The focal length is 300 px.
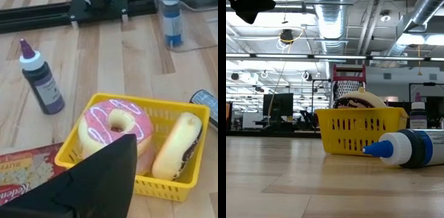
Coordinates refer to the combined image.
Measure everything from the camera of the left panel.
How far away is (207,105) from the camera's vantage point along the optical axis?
1.244 feet

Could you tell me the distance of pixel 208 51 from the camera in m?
0.519

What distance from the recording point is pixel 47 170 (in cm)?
39.2

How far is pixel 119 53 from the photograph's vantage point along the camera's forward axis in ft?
1.858

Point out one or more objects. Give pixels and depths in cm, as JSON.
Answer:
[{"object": "pink-iced doughnut", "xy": [117, 127], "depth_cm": 35.5}]

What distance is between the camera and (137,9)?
0.655 m

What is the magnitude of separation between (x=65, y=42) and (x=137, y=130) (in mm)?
351

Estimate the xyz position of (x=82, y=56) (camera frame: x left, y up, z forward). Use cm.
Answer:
(4.7, 10.0, 58.1)

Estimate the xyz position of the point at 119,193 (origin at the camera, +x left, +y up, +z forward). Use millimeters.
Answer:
(-3, -24, 86)

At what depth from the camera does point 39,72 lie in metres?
0.431

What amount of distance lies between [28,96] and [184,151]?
0.313m

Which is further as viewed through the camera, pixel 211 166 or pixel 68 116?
pixel 68 116

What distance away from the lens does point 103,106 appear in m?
0.361

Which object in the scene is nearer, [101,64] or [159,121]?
[159,121]

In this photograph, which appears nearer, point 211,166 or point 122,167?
point 122,167

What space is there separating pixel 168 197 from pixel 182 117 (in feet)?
0.292

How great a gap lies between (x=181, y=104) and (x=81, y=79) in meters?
0.224

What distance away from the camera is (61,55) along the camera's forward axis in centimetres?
59.6
